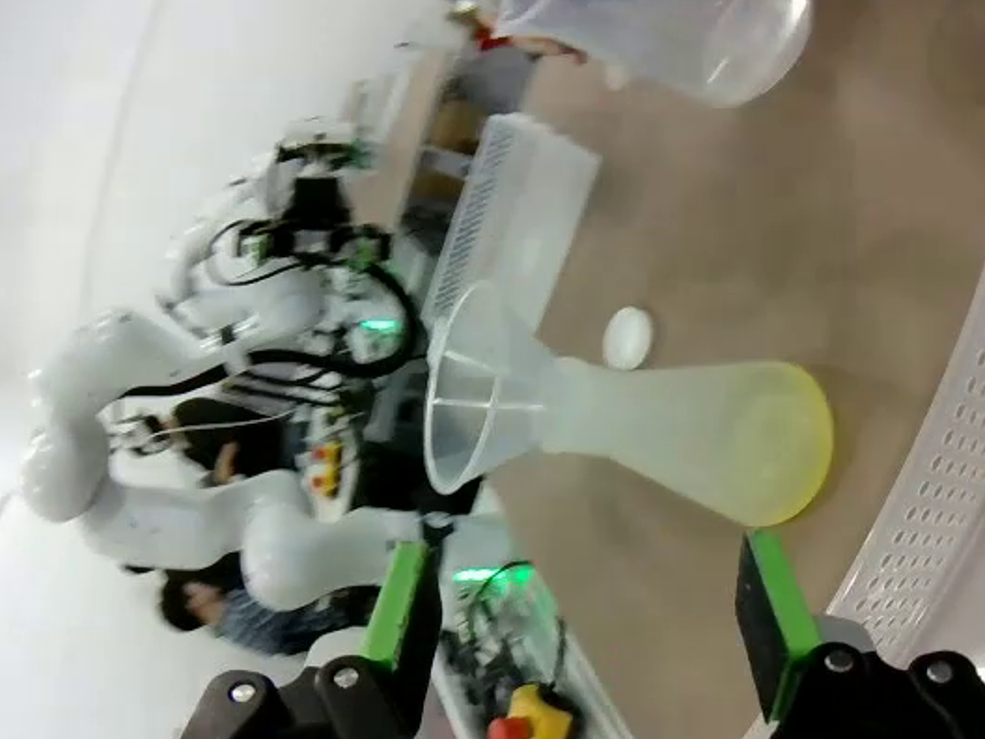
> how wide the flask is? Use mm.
72mm.
